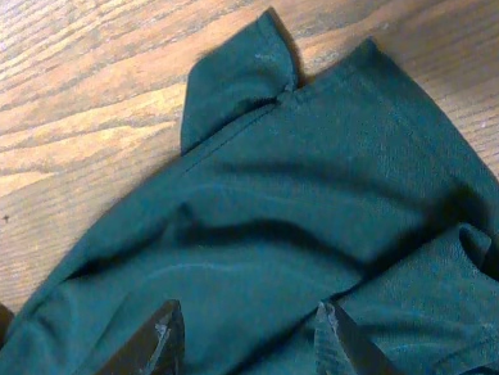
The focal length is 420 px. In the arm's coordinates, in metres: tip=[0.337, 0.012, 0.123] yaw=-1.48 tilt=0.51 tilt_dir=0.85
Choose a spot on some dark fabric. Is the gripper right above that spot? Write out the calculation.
Dark fabric: pixel (329, 199)
Spot straight below the gripper: (341, 234)
Gap right in the image: about -0.007 m
Gap up in the image: about 0.018 m
Image right, in the arm's axes = (cos(yaw), sin(yaw)) = (cos(-1.48), sin(-1.48)) = (0.091, -0.996)
Image up, in the arm's axes = (-sin(yaw), cos(yaw)) = (0.996, 0.091)
Move = gap right * image right + gap up * image up = -0.007 * (0.091, -0.996) + 0.018 * (0.996, 0.091) = (0.017, 0.009) m
Target = tip + move = (0.337, 0.012) + (0.017, 0.009) = (0.354, 0.021) m
Distance to move = sqrt(0.017^2 + 0.009^2) = 0.019 m
Lined up (within 0.02 m)? 0.019 < 0.02, so yes
